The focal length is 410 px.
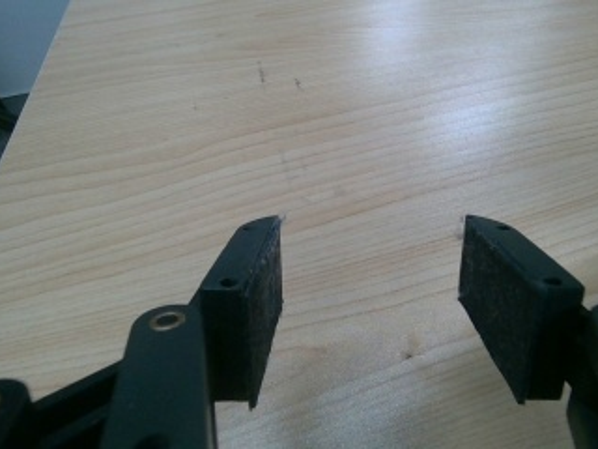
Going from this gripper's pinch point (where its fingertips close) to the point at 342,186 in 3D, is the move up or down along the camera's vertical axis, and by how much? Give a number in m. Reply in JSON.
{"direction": "up", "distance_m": 0.025}

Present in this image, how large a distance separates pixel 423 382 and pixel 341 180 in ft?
0.33

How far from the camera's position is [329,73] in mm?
259

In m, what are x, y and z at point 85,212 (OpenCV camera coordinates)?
(-0.100, -0.006, 0.199)

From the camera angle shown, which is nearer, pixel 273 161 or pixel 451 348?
pixel 451 348

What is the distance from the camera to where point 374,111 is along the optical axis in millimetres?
227

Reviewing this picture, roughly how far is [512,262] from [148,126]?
219mm

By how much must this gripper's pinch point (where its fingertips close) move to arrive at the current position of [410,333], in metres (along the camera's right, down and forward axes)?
(0.020, 0.030, 0.025)

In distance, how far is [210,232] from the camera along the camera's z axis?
18.0 cm

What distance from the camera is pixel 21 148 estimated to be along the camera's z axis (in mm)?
240

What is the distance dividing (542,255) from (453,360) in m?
0.07

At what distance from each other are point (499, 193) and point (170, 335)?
0.520ft

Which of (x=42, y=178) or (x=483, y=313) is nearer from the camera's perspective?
(x=483, y=313)

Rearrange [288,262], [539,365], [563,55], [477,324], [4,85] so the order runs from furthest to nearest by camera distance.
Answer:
[4,85] → [563,55] → [288,262] → [477,324] → [539,365]

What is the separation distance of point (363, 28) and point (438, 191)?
176mm

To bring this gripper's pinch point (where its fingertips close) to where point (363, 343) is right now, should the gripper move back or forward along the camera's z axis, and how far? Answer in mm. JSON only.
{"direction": "forward", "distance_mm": 25}

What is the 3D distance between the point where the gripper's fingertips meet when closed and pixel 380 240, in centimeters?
5.5

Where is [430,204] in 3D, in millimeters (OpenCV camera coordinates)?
(58, -9, 175)

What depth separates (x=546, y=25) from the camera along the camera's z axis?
10.79 inches

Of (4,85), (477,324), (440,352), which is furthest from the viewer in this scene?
(4,85)

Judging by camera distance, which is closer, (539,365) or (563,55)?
(539,365)

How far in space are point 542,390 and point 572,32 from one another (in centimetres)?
29.1

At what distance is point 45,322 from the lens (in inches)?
6.28

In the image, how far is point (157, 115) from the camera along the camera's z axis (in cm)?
24.8

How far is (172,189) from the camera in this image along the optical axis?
0.20 meters

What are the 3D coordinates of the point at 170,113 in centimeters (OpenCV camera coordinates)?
(-7.6, -6.6, 24.8)

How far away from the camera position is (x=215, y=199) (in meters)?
0.19
